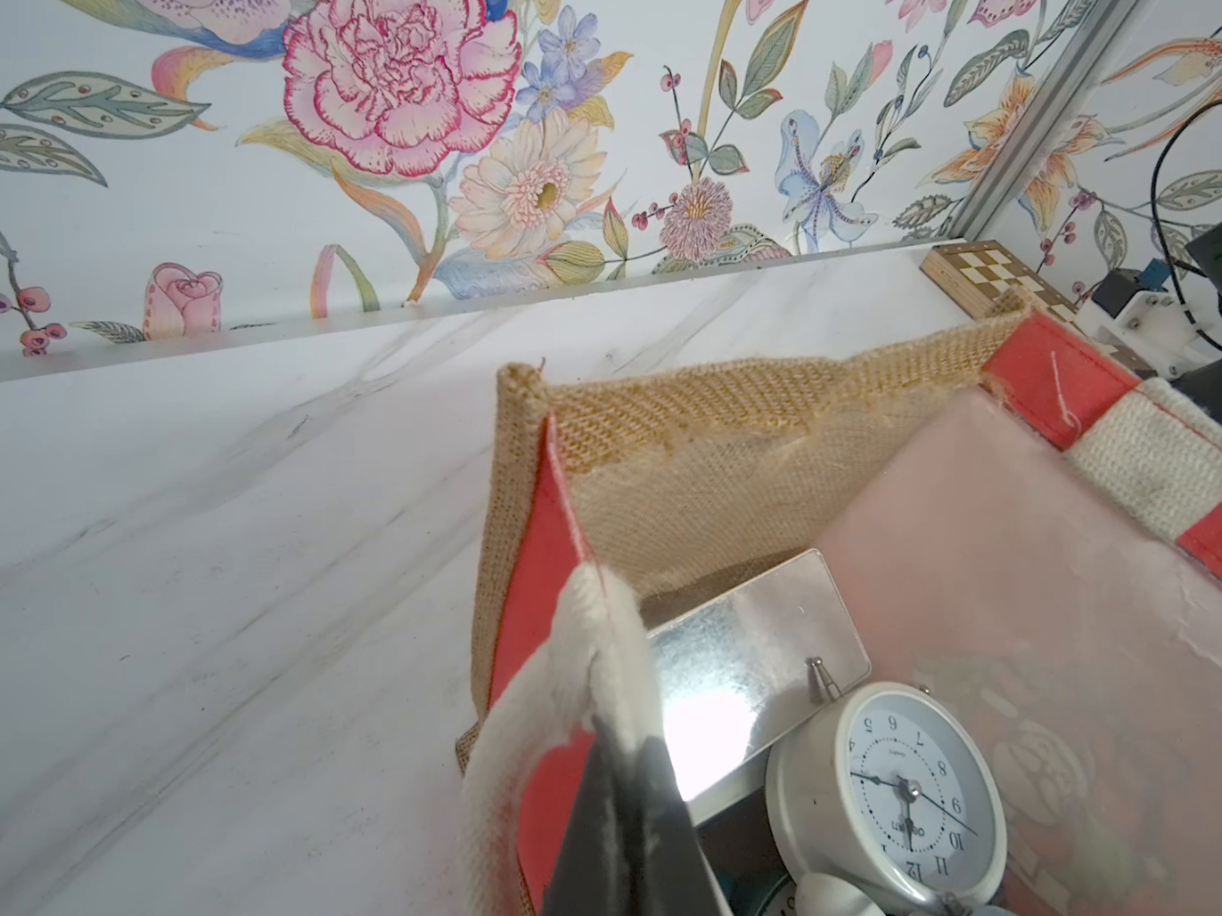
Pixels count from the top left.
**Hey, could you tell me where the round clock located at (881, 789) sits relative to the gripper camera? Give me x, y, z in cm, with the axes defined as x right, y down, z forward.**
(8.9, 11.8, 21.4)

